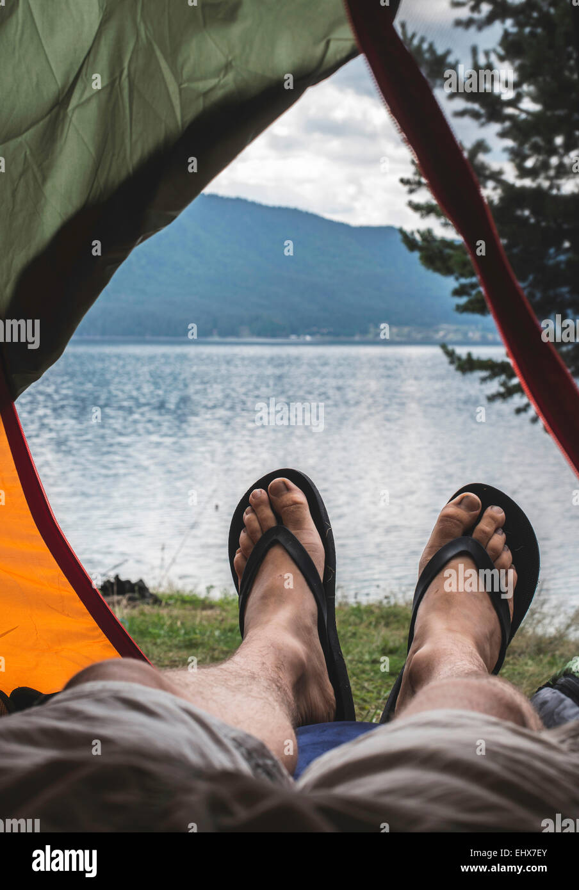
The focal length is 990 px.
(1) How distant is the black flip flop located at <307, 572> from the surface at <440, 761> in mm?
Solution: I'd say 480 mm.
(2) i need the depth for the black flip flop located at <307, 572>
In mm, please.
Solution: Estimated at 1021 mm.
(3) Find the distance between the surface at <115, 715> and the camera. In mm, please.
Solution: 564 mm from the camera.
(4) Is distance camera to the surface at <296, 513> smaller than 2000 mm? Return a boolean.
Solution: True
(5) Depth check: is the surface at <254, 26> in front of the surface at <440, 761> from the camera's point of view? Return a boolean.
Solution: False
(6) Between the surface at <115, 715> and the surface at <296, 513>, how far is it in mm?
Solution: Somewhere around 561 mm.
